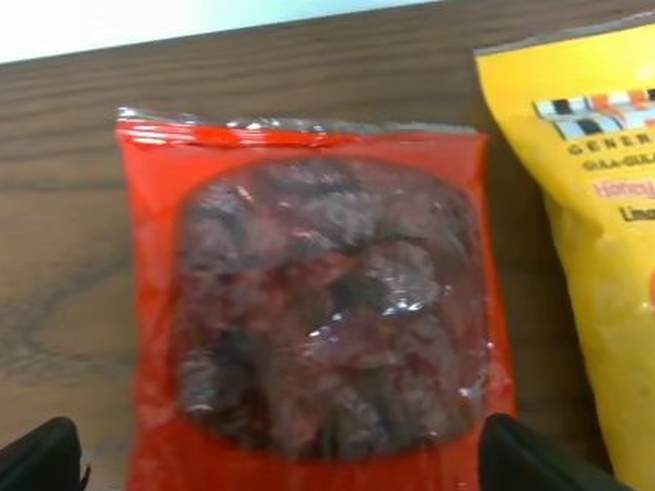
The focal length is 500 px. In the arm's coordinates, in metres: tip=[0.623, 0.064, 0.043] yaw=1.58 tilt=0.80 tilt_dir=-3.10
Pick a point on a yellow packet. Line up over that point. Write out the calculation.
Yellow packet: at (626, 99)
Spot straight below the gripper: (277, 461)
Error right in the image ~ 0.107 m
Error up in the image ~ 0.104 m
Image right, in the arm's axes = (cos(yaw), sin(yaw)) = (cos(1.58), sin(1.58)) = (-0.009, 1.000)
Image up, in the arm's axes = (-sin(yaw), cos(yaw)) = (-1.000, -0.009)
Move = error right * image right + error up * image up = 0.107 * (-0.009, 1.000) + 0.104 * (-1.000, -0.009) = (-0.105, 0.106) m
Target = tip + move = (0.623, 0.064) + (-0.105, 0.106) = (0.518, 0.170) m
Distance to move = sqrt((-0.105)**2 + 0.106**2) = 0.149 m
Already lined up (within 0.02 m)? 0.149 >= 0.02, so no
